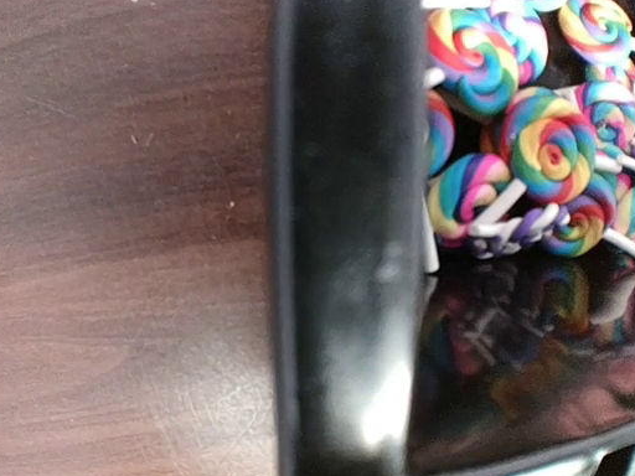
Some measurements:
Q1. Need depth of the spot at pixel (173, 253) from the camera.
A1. 15.2 centimetres.

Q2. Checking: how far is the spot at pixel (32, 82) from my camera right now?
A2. 13.0 centimetres.

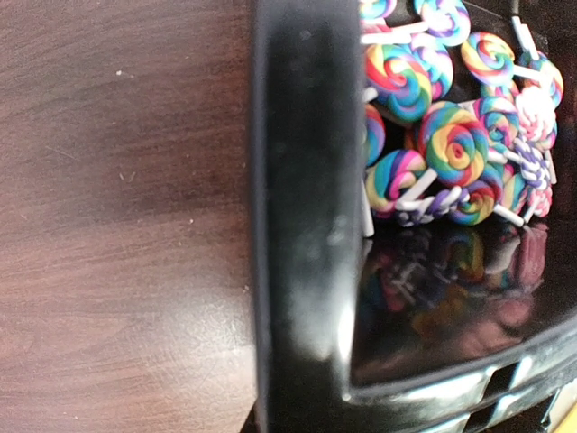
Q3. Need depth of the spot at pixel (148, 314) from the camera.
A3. 15.6 centimetres.

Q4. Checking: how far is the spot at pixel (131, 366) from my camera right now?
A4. 15.9 centimetres.

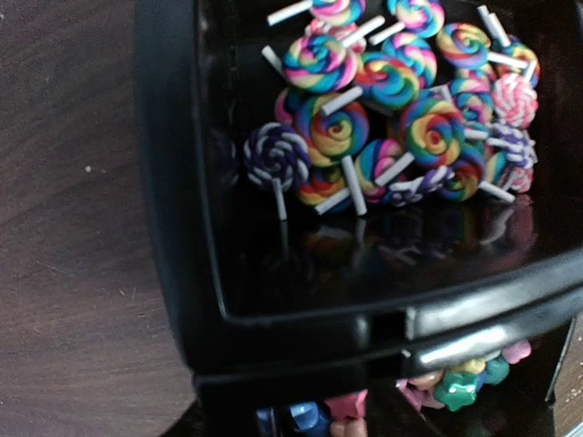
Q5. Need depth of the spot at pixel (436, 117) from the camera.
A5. 9.6 centimetres.

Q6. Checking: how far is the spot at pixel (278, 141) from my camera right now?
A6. 10.1 centimetres.

